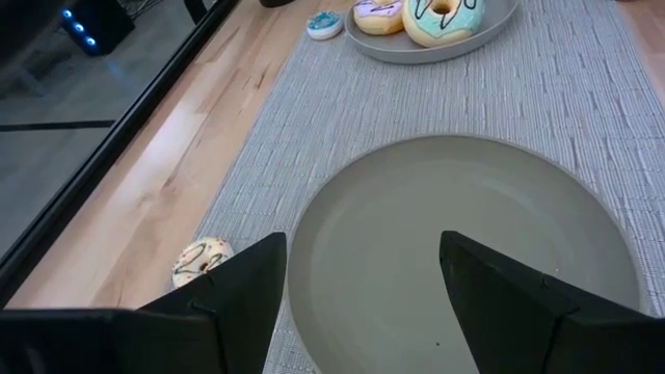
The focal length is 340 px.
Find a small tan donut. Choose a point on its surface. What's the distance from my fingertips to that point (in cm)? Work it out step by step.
Where the fingertips would meet: pixel (366, 250), depth ≈ 11.0 cm
Small tan donut: pixel (209, 250), depth ≈ 26.2 cm
Ahead = object depth − fingertip depth = 26.2 − 11.0 = 15.2 cm
Right of the fingertips ≈ -10.8 cm
Down from the fingertips ≈ 2.7 cm
Straight-line distance = √(ahead² + right² + down²) = √(15.2² + (-10.8)² + 2.7²) = 18.8 cm
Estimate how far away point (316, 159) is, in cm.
31.7
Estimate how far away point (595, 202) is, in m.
0.201
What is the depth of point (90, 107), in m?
2.392
